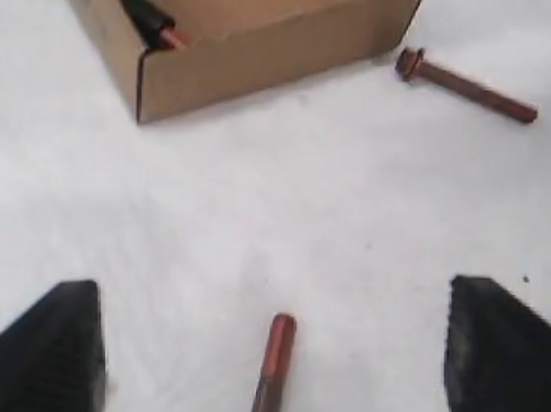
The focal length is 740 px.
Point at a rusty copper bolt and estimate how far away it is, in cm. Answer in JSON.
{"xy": [413, 65], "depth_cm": 37.6}
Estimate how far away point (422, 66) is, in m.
0.376
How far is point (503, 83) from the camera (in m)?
0.396
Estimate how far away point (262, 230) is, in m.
0.316
